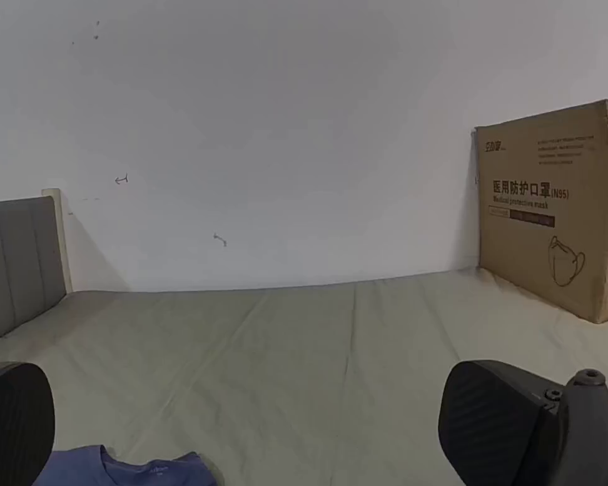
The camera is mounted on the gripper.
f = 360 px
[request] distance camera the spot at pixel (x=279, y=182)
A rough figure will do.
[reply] 114 centimeters
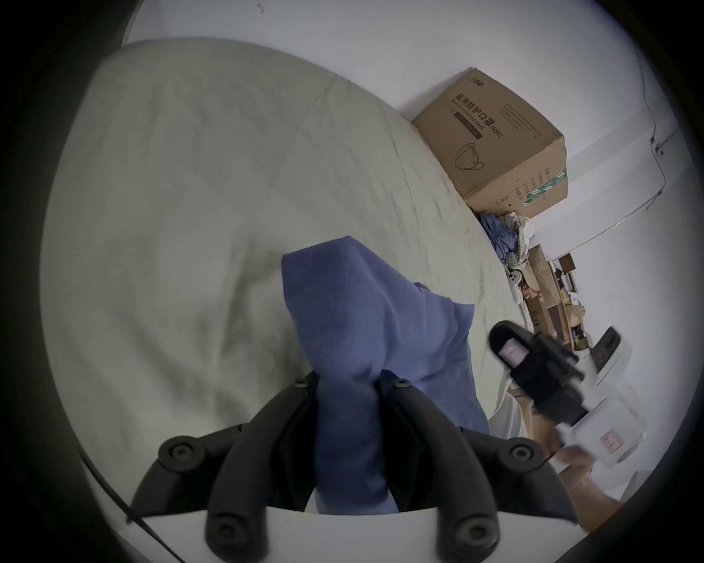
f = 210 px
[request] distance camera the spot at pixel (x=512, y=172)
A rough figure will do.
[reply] 52 centimeters
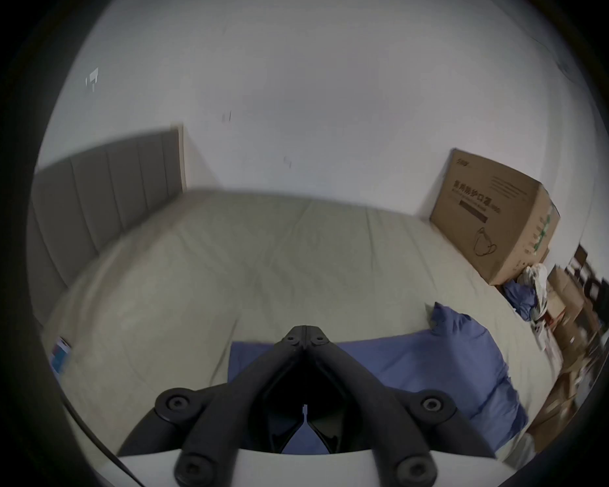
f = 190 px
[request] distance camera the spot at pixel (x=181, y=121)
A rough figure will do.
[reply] 71 centimeters
